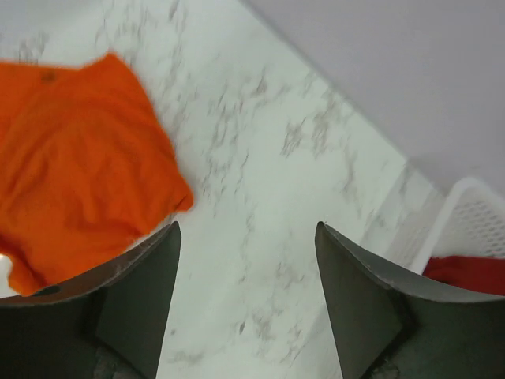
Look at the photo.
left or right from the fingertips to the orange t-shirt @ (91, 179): left
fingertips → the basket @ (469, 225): 41.1 centimeters
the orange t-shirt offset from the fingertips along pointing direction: 13.9 centimeters
